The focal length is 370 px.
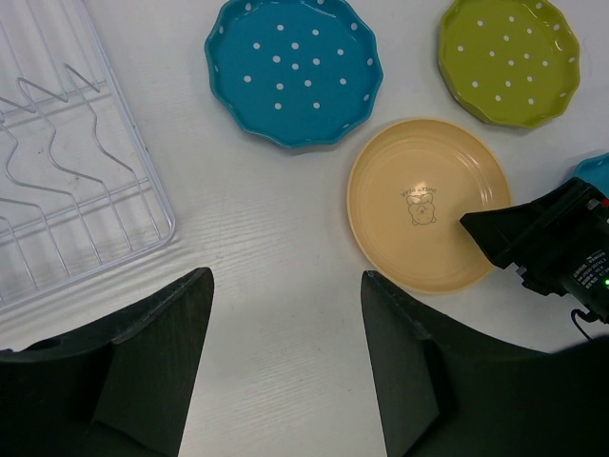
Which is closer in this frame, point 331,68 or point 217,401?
point 217,401

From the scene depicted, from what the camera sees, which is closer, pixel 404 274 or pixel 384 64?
pixel 404 274

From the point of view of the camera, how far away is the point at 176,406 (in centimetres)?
10.8

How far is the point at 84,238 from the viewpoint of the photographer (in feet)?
1.21

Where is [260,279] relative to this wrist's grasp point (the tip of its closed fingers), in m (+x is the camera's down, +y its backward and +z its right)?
(0.030, -0.244, -0.037)

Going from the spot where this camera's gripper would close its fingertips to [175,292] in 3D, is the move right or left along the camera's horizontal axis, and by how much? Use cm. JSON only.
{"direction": "left", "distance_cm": 3.3}

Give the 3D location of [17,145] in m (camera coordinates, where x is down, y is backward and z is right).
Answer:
(-0.089, -0.366, -0.282)

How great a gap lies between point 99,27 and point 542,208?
1.576ft

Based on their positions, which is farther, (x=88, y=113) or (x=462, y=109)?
(x=462, y=109)

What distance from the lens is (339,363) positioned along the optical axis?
398 millimetres

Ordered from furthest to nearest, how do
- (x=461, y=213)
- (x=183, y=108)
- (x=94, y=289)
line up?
1. (x=461, y=213)
2. (x=183, y=108)
3. (x=94, y=289)

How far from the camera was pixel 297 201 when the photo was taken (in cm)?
41.0

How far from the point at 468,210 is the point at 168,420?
16.47 inches

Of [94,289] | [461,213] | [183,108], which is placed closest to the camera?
[94,289]

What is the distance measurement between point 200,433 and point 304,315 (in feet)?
0.51

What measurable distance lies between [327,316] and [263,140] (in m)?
0.20

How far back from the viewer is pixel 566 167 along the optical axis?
0.47m

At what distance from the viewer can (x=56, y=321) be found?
358 mm

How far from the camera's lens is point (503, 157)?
0.46 m

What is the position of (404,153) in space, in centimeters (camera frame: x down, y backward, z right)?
(-9.4, -43.1, 12.1)

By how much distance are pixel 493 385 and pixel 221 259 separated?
0.36 meters

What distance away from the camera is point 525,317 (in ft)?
1.44

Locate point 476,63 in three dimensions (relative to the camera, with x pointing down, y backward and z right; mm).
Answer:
(-213, -458, 219)

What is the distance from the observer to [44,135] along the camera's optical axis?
0.37 meters

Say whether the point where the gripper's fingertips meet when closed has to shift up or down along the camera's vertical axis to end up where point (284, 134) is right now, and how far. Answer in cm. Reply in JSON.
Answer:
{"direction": "up", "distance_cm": 12.6}

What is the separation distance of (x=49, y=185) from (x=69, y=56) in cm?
13.9

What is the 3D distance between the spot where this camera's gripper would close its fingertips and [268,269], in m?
0.25
